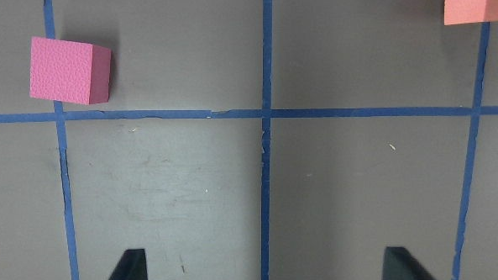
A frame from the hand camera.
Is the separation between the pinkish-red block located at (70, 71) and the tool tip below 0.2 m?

no

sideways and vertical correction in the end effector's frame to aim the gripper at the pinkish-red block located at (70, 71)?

left 0.180 m, up 0.075 m

